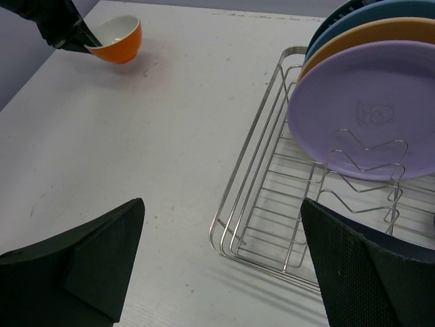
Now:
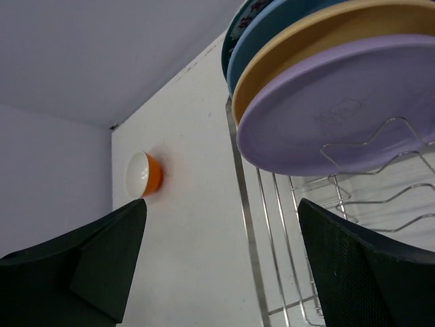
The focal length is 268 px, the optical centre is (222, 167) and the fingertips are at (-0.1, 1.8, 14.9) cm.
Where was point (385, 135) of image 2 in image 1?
[382, 152]
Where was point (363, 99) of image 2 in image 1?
[398, 114]
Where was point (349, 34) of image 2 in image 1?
out of view
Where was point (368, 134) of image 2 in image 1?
[374, 143]
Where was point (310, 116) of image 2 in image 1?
[357, 99]
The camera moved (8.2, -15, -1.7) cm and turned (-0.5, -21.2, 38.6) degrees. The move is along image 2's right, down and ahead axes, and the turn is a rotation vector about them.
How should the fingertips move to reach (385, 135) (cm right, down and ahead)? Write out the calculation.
Same point in image 1: (382, 152)
Lens distortion: small
Without the rotation = (382, 152) rotated by (0.5, 21.2, -38.6) degrees = (485, -26)
Disparity in y = -26 - 135 = -161 px
Pixels from centre = -26 - 167 = -193 px
Depth = (focal length * move down - pixels from centre * move ahead) / disparity = (268 * (-15) - (-193) * (-1.7)) / (-161) = (-4020 - 328.1) / (-161) = -4348.1 / (-161) = 27.0 cm
Right of the camera: about 16.6 cm
Down from the camera: about -3.2 cm
Offset = (right, down, depth) - fingertips = (16.6, -3.2, 27.0) - (-0.1, 1.8, 14.9) = (16.7, -5.0, 12.1) cm
Between the fingers? no
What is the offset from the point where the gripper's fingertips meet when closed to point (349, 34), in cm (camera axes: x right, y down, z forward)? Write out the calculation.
Same point in image 1: out of view, so can't triangulate
Depth: about 17.6 cm
Right of the camera: about 8.4 cm
Down from the camera: about -8.9 cm
Offset = (right, down, depth) - fingertips = (8.4, -8.9, 17.6) - (-0.1, 1.8, 14.9) = (8.5, -10.7, 2.7) cm
Between the fingers? no
